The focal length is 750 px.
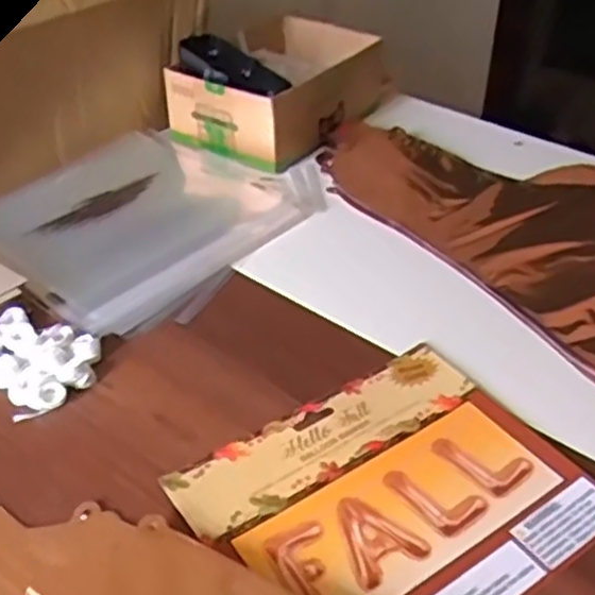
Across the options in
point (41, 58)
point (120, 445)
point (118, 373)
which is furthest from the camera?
point (41, 58)

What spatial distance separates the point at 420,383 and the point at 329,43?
1.396 ft

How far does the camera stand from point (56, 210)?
62.2 cm

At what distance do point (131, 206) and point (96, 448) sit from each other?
262mm

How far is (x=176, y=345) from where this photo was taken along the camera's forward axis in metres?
0.502

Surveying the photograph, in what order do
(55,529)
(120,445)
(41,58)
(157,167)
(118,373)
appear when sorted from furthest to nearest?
(157,167) → (41,58) → (118,373) → (120,445) → (55,529)

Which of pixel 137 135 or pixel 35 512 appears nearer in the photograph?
pixel 35 512

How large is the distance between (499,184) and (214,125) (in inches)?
10.03

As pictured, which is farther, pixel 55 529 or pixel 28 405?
pixel 28 405

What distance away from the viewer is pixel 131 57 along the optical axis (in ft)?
2.166

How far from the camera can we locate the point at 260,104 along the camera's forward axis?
0.630 metres

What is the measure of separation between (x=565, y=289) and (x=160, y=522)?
1.244 ft

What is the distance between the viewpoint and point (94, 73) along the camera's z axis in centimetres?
64.3

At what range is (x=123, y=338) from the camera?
511mm

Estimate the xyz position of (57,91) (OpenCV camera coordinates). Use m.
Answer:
(-0.197, -0.169, 0.627)

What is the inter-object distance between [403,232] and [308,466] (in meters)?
0.241

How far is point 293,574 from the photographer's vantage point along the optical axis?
14.43 inches

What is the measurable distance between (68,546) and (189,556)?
0.065 metres

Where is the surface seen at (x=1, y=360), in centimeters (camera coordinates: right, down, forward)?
(-18.6, 4.0, 47.5)

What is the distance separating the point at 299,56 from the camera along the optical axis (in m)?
0.772

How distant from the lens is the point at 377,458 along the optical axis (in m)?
0.422

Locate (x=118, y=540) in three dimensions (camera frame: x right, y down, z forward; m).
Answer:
(-0.089, 0.121, 0.372)

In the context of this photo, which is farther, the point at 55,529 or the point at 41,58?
the point at 41,58
